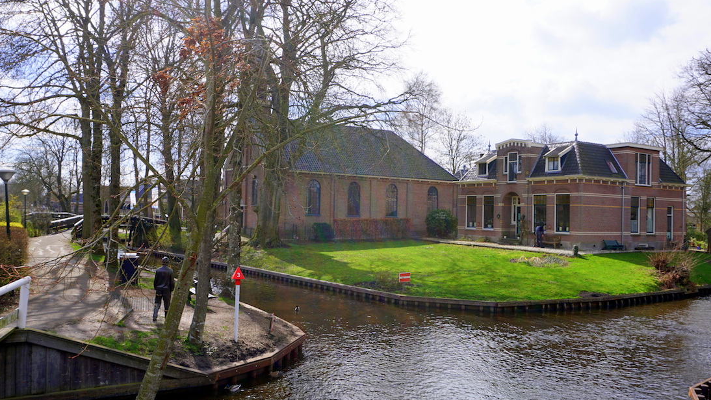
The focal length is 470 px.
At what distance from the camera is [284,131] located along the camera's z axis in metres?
18.2

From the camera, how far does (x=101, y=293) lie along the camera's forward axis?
474 inches

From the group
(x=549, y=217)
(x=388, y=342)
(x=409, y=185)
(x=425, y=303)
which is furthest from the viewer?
(x=409, y=185)

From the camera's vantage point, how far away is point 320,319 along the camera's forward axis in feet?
45.8

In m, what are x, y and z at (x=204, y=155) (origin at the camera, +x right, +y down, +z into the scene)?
(-1.72, -0.51, 5.39)

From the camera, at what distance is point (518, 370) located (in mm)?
10174

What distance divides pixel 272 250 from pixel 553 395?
58.4ft

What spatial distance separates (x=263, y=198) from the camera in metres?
25.1

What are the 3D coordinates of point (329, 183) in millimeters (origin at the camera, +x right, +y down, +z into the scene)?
(-1759, -1087, 31732)

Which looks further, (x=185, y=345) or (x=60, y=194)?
(x=60, y=194)

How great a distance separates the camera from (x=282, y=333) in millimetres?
11137

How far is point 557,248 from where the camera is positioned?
86.2ft

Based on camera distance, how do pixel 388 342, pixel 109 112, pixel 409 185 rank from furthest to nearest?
pixel 409 185 → pixel 388 342 → pixel 109 112

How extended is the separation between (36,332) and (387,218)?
27.4 m

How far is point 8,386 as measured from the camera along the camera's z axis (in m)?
7.18

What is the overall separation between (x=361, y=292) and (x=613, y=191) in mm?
17381

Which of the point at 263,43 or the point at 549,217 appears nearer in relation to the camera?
the point at 263,43

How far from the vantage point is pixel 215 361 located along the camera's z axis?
900 cm

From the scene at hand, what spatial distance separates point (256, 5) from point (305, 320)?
946 cm

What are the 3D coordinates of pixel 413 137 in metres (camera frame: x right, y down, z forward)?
(2.02, -2.16, 16.46)

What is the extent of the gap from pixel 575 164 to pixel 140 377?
24382mm

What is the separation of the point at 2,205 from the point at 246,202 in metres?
14.0

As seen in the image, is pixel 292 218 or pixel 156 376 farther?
pixel 292 218
